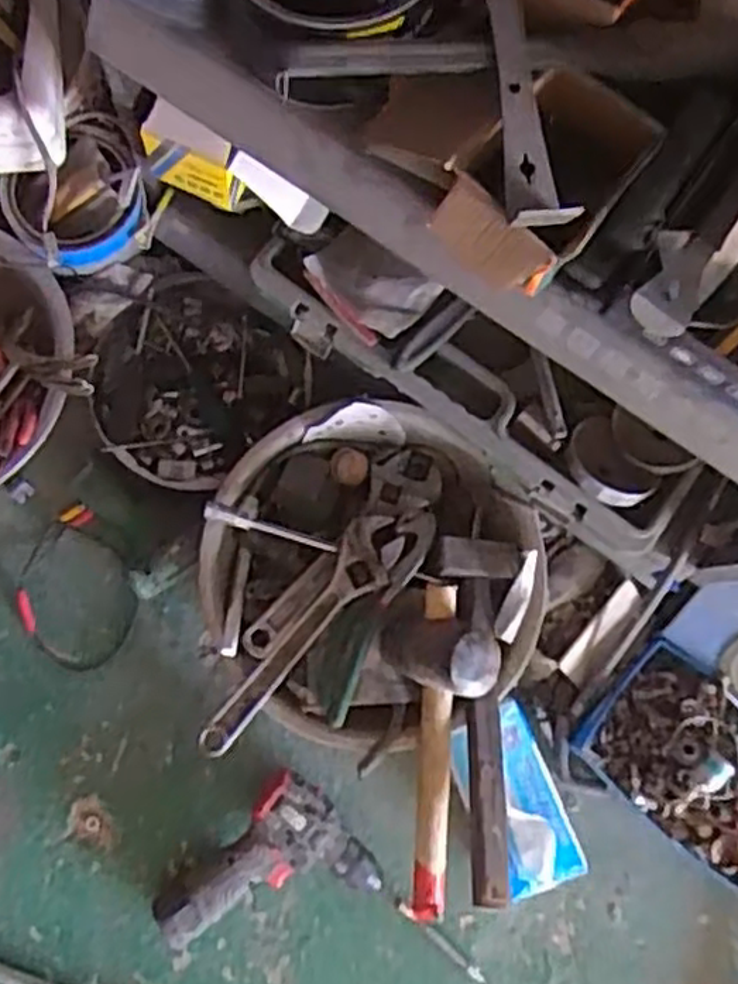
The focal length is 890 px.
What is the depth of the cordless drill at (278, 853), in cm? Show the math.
Edges: (155, 919), (373, 856)
Physical span ≈ 23.3 cm
Span in pixels = sqrt((373 - 155)^2 + (919 - 856)^2) = 227 px
Distance = focal length * physical span / span in pixels = 890 * 23.3 / 227 = 91.4 cm
